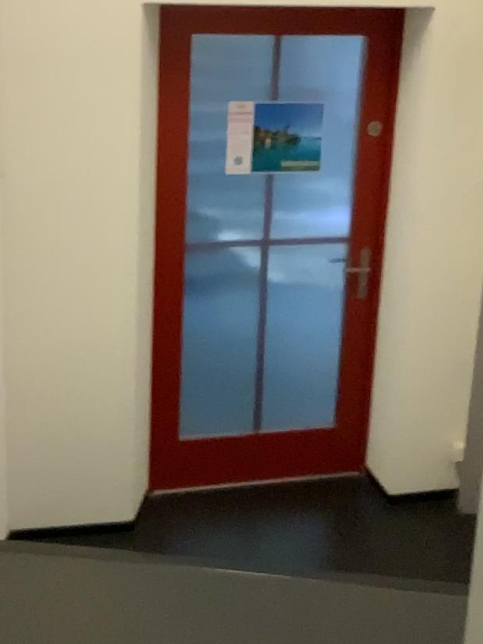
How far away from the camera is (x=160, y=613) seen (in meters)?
2.75

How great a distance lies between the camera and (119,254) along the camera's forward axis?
4.78 metres

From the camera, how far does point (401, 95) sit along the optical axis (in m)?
4.98

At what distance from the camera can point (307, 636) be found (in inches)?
106

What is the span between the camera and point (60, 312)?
4746 millimetres

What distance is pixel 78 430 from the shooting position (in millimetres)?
4940

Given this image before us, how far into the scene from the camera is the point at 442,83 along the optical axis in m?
4.95
